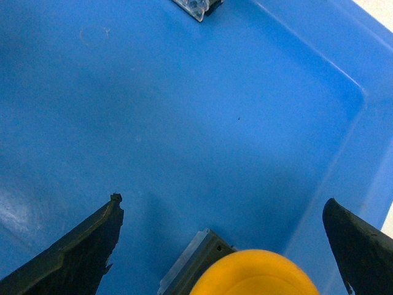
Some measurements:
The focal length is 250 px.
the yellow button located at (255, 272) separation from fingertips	0.034 metres
